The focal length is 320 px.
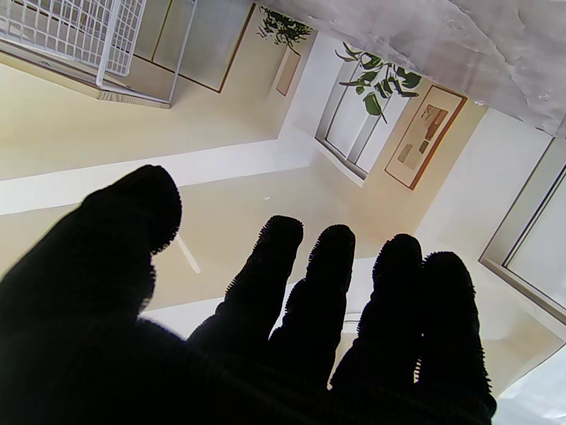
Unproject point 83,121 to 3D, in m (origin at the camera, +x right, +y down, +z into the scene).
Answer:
(-0.303, -0.138, 0.489)

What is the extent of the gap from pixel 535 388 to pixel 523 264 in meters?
0.73

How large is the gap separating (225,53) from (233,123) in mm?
102

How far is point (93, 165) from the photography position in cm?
49.7

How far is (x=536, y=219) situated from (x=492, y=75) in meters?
0.26

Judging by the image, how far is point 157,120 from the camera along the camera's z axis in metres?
0.49

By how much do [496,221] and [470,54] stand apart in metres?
0.29

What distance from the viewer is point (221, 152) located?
1.663 feet

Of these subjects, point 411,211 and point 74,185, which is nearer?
point 74,185

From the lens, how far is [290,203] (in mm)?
537

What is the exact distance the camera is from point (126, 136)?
0.49m

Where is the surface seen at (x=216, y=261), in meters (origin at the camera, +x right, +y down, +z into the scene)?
(-0.111, 0.081, 0.534)

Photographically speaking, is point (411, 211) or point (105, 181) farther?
point (411, 211)

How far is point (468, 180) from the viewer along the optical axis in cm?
54.3

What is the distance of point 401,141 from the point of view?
1.812 feet

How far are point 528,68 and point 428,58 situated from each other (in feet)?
0.37

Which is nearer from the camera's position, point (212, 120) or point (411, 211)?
point (212, 120)

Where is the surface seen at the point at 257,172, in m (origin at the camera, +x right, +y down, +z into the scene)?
(-0.041, -0.064, 0.518)

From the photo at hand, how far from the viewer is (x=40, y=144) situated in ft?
1.61

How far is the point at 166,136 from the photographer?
497 mm

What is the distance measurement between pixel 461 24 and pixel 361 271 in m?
0.40
